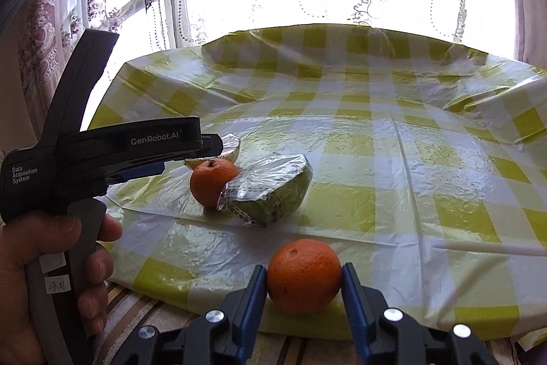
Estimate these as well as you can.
**Question:** Which has less clearance from the photo's top edge, the green packet at (270, 189) or the small orange fruit at (304, 272)?
**Answer:** The green packet

**Question:** Discarding the one that sits higher in the picture, which of the green packet at (270, 189) or the small orange fruit at (304, 272) is kept?
**Answer:** The small orange fruit

